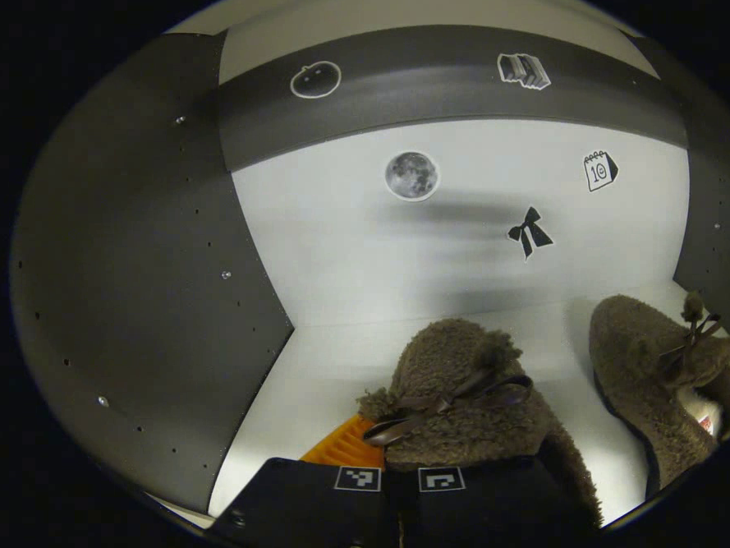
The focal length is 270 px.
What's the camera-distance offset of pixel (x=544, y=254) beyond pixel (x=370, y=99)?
By about 36 mm.
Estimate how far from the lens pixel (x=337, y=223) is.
Estimated at 209 mm.
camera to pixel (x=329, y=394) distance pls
Close to 197 mm.
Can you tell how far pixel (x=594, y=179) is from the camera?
142 mm or so.
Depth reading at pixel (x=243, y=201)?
Looks like 212 mm.
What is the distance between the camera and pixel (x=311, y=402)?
193 mm.
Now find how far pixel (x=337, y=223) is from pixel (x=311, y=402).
roughly 169 mm
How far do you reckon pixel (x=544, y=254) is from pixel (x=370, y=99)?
My estimate is 202 mm.
